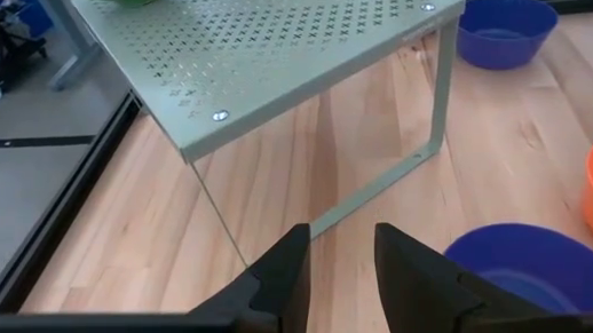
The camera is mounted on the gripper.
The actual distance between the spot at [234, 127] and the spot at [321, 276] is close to 152 millimeters.
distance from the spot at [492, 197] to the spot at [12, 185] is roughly 2217 millimeters
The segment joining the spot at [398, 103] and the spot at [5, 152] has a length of 2375 millimeters.
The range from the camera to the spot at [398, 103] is 433 millimeters.
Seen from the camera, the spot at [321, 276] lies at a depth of 298 millimeters.
